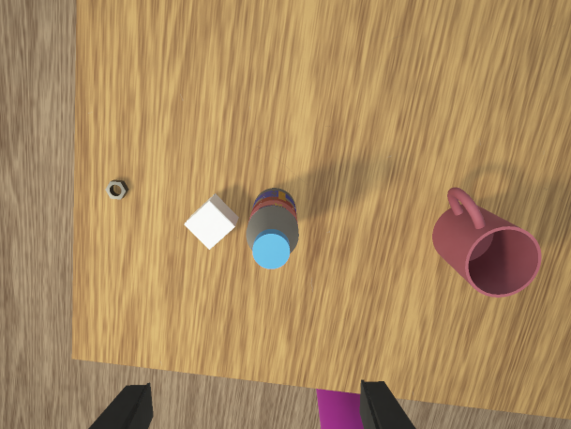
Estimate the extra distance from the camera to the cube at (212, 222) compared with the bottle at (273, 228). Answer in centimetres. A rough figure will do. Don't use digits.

Nine centimetres

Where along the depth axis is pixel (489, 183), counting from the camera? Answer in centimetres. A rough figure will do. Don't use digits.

Forty-six centimetres

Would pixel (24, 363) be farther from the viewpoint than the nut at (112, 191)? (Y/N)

Y

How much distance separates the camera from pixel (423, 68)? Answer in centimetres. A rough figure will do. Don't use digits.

Forty-two centimetres

